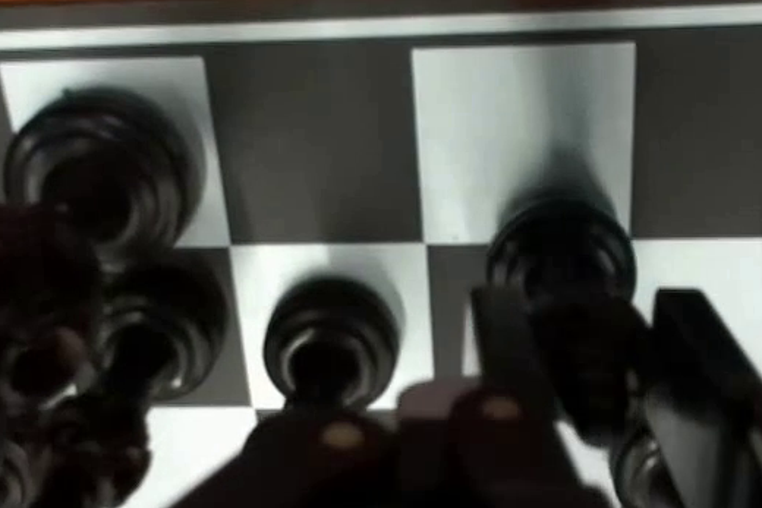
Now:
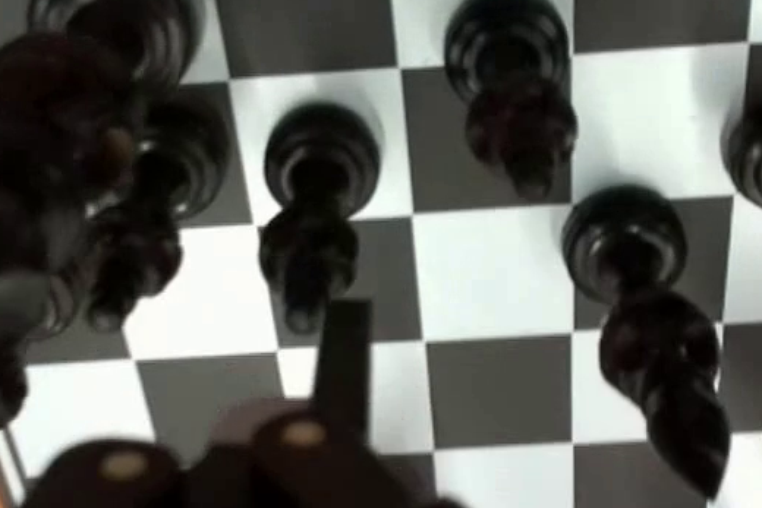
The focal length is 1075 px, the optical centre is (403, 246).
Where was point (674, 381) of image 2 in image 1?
out of view
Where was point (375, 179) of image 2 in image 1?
[392, 366]
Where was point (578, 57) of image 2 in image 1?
[636, 243]
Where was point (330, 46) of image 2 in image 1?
[347, 213]
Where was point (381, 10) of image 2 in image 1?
[407, 177]
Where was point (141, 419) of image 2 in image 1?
out of view
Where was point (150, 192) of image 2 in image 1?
[121, 380]
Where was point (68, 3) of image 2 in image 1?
[49, 155]
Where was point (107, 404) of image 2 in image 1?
out of view
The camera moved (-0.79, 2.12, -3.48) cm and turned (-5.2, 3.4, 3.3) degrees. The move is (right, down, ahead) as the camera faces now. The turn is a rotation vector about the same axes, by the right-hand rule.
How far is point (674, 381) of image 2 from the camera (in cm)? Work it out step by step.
Match in image 1: out of view, so can't triangulate
Estimated depth ≈ 21.3 cm
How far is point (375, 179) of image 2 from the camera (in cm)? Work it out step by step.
Match in image 1: (392, 366)
Lens distortion: small
Corrected for the turn = (392, 366) rotated by (5.2, -3.4, -3.3) degrees = (332, 270)
Parallax in y = 270 - 179 = 91 px
Pixels from centre = 270 - 246 = 24 px
Depth = (focal length * move down - pixels from centre * move ahead) / parallax = (1075 * 2.12 - 24 * (-3.48)) / 91 = (2279 - (-83.52)) / 91 = 2362.52 / 91 = 26.0 cm
